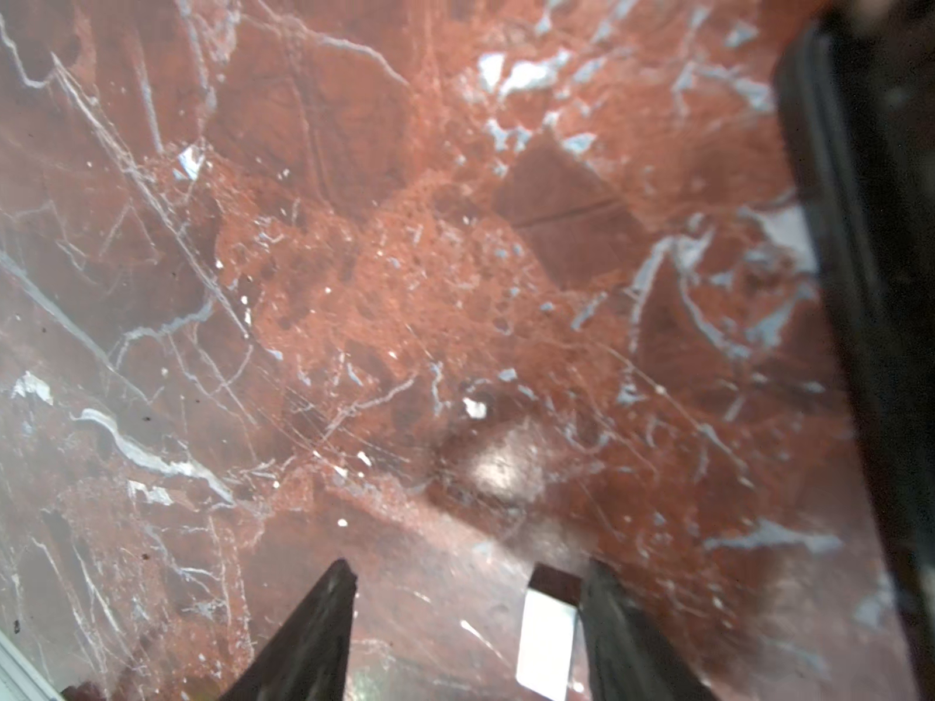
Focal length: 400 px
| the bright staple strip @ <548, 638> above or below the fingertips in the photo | Below. |
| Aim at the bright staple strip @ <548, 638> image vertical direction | Down. |
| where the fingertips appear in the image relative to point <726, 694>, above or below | Above. |
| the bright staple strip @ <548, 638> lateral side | Right. |
